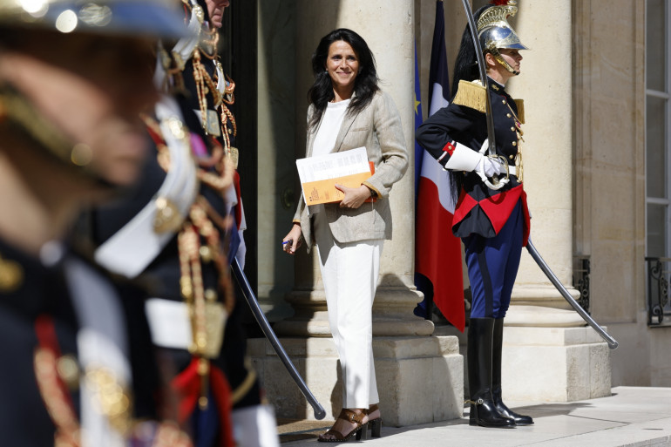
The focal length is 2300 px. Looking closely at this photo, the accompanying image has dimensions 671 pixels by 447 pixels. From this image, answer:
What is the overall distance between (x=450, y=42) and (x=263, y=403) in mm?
13846

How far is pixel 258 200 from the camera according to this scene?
1387 cm

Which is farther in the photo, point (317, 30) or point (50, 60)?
point (317, 30)

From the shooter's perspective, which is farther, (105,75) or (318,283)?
(318,283)

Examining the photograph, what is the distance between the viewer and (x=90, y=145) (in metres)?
1.82

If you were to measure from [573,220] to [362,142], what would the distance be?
8539mm

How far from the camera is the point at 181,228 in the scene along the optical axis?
7.53 ft

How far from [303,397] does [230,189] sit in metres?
9.57

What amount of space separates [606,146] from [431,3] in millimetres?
4262

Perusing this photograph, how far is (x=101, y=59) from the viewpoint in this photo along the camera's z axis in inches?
73.8

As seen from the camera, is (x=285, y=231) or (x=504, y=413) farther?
(x=285, y=231)

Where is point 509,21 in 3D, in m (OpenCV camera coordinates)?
(1.24, -1.44, 16.47)

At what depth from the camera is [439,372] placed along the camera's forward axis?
40.7 feet

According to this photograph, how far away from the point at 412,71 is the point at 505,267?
151 centimetres

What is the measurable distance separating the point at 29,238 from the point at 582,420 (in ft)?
36.7

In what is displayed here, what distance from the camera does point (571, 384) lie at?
15172 mm

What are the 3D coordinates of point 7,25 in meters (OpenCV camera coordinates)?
(-0.26, -0.15, 1.80)

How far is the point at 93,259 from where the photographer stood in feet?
6.68

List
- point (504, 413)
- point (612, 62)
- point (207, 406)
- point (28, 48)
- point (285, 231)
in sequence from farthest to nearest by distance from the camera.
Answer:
point (612, 62), point (285, 231), point (504, 413), point (207, 406), point (28, 48)

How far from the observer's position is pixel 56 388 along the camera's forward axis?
189cm

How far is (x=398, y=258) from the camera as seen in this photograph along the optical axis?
41.4 ft

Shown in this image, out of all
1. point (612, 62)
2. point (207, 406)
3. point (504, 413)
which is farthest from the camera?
point (612, 62)

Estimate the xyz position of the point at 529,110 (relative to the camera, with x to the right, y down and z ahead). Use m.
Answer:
(1.36, -0.80, 16.17)
